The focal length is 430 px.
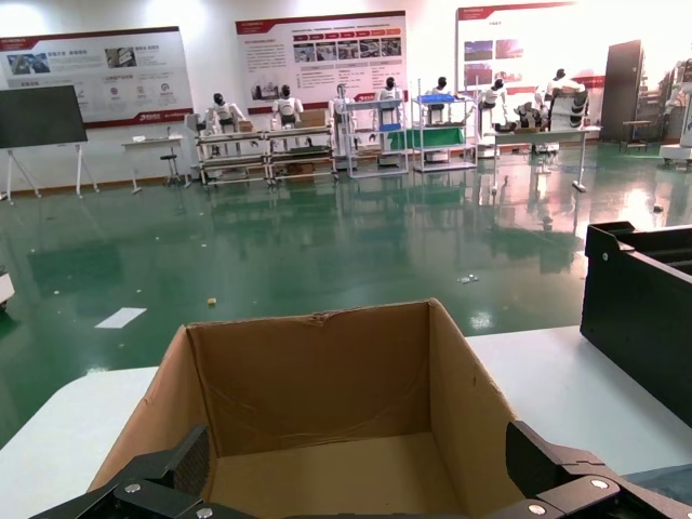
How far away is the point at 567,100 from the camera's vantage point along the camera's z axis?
4083 millimetres

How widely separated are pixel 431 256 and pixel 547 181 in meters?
2.879

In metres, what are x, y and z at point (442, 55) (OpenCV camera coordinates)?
(1.632, -3.306, 6.913)

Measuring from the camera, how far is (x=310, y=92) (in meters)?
7.052

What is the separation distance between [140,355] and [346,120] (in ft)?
16.090

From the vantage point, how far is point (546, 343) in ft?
1.965

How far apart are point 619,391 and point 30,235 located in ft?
19.822

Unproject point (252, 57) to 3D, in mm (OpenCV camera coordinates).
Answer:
(-1473, -3241, 6853)

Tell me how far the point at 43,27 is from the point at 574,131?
7262mm

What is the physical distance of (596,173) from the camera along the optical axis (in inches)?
211.59

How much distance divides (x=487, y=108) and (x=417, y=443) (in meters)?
6.723

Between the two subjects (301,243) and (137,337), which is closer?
(137,337)

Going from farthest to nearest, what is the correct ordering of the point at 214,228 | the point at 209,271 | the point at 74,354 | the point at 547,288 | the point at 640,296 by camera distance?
the point at 214,228 → the point at 209,271 → the point at 547,288 → the point at 74,354 → the point at 640,296

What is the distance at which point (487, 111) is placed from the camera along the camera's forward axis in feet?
21.050

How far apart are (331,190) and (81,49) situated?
4.320 metres

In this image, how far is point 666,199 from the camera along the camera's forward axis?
13.256 feet

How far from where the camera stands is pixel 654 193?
4.255m

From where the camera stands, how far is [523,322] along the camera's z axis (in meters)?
2.385

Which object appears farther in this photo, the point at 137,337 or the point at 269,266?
the point at 269,266

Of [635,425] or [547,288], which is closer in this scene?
[635,425]

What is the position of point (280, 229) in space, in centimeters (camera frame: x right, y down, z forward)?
(-66.0, -29.2, 448.8)

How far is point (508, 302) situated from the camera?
8.622ft

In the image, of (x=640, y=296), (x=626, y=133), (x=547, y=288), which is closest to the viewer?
(x=640, y=296)
